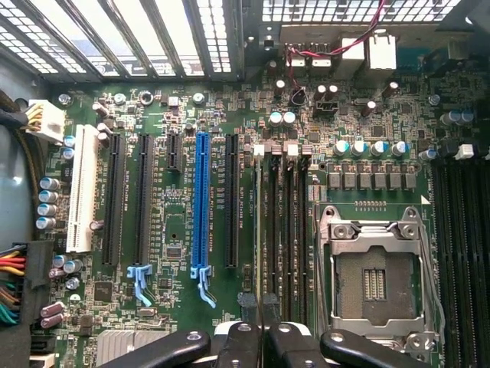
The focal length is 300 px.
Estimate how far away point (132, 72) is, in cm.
21.5
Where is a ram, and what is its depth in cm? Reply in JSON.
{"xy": [259, 230], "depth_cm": 20.5}
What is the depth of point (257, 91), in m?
0.22
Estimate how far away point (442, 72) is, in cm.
21.4
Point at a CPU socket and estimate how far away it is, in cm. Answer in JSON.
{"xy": [376, 280], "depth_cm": 20.0}
